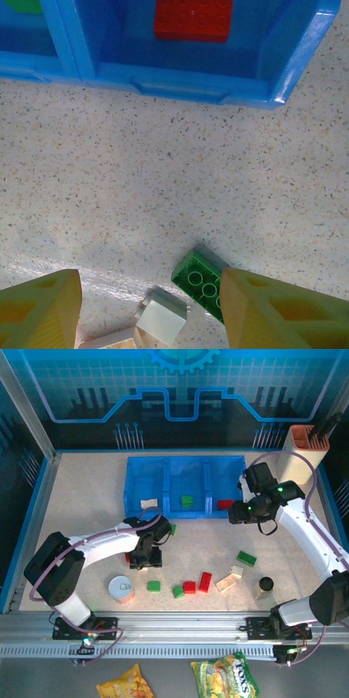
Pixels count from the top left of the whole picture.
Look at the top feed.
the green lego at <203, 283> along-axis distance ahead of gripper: 11.9 cm.
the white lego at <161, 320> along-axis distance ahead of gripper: 11.0 cm.
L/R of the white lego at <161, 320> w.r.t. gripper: Right.
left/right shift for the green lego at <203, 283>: Right: 5.0 cm.
